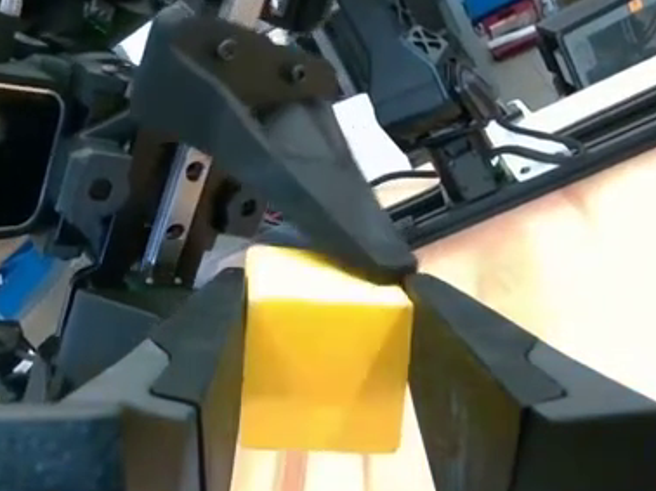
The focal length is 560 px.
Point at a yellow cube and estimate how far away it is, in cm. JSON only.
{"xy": [328, 321], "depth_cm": 9.8}
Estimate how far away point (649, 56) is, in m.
2.015
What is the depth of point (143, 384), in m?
0.063
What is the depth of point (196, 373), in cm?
6.6
